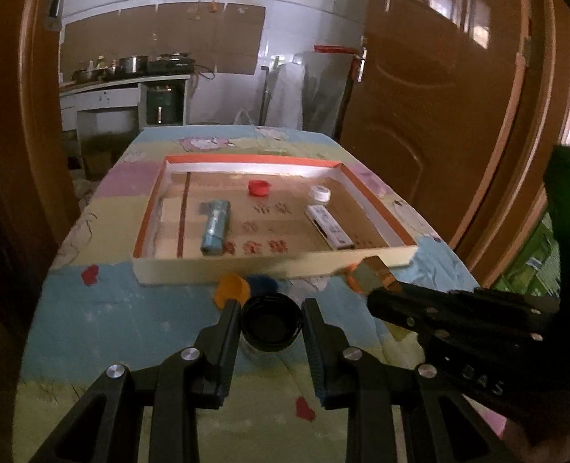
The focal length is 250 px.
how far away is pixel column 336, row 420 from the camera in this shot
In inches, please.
5.3 in
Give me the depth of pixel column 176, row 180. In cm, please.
34.6 cm
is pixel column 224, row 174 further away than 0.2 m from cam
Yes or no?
yes
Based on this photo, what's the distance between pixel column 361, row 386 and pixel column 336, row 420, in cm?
11.3 cm
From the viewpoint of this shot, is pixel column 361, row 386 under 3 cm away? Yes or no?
no
